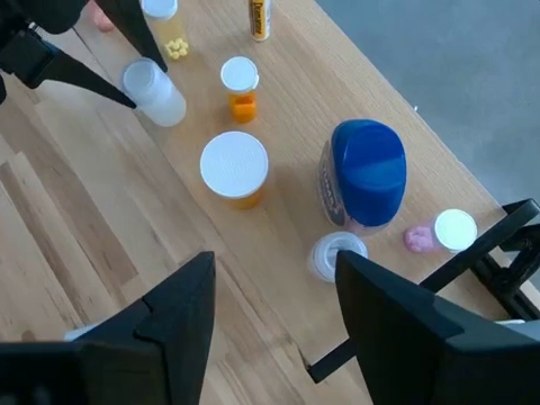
(1) Starting your eye at the white bottle at (147, 86) in the image and moving it to the broad white lid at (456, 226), does your gaze move left or right?
Solution: right
(2) Which side of the blue bottle at (363, 162), right or left from the camera's view, is farther from the broad white lid for a hand to reach in?
Solution: left
(3) Swinging the camera right or left: which one points it more at the white bottle at (147, 86)?
Solution: left
(4) Viewed from the camera, which direction does the blue bottle at (363, 162) move if it trades places with the white cap at (233, 161): right or left?
Solution: left
(5) Measuring distance in pixels from the image's bottom edge, which of the blue bottle at (363, 162) or the broad white lid is closer?
Solution: the broad white lid
(6) If the items were numbered upward starting from the bottom of the picture, which of the blue bottle at (363, 162) or the white bottle at (147, 86) gets the smaller number?
Solution: the blue bottle
